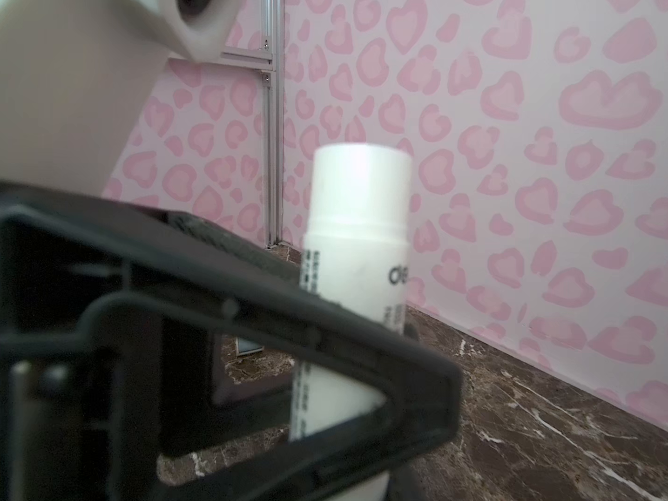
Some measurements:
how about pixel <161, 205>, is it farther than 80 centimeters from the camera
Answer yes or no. no
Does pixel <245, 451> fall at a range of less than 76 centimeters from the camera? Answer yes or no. yes
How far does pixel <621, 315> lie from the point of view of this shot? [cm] The camera is 44.8 centimeters from pixel <621, 315>.
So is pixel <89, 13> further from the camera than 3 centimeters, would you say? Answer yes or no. yes
